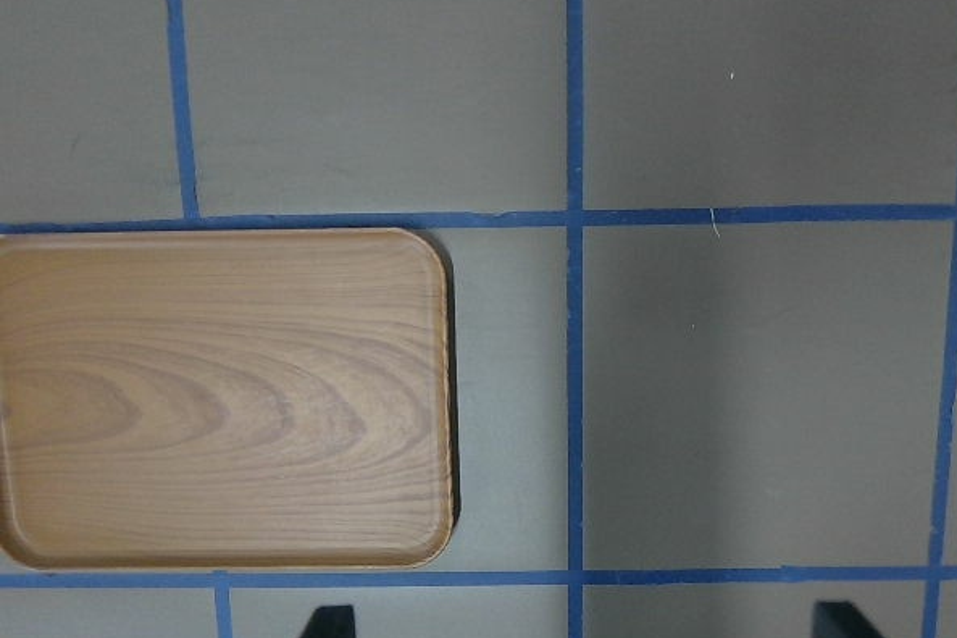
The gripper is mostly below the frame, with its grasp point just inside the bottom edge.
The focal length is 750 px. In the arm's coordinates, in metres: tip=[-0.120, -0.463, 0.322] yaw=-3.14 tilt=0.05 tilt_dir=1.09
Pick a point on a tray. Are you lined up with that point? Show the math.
Tray: at (223, 398)
Spot straight below the gripper: (550, 367)
Error right in the image ≈ -0.216 m
Error up in the image ≈ -0.018 m
Image right, in the arm's axes = (cos(yaw), sin(yaw)) = (cos(-3.14), sin(-3.14)) = (-1.000, -0.002)
Image up, in the arm's axes = (-sin(yaw), cos(yaw)) = (0.002, -1.000)
Move = error right × image right + error up × image up = -0.216 × (-1.000, -0.002) + (-0.018) × (0.002, -1.000) = (0.216, 0.018) m
Target = tip + move = (-0.120, -0.463) + (0.216, 0.018) = (0.096, -0.445) m
Length of the move = √(0.216² + 0.018²) = 0.217 m
Lined up (within 0.02 m)? 0.217 ≥ 0.02, so no
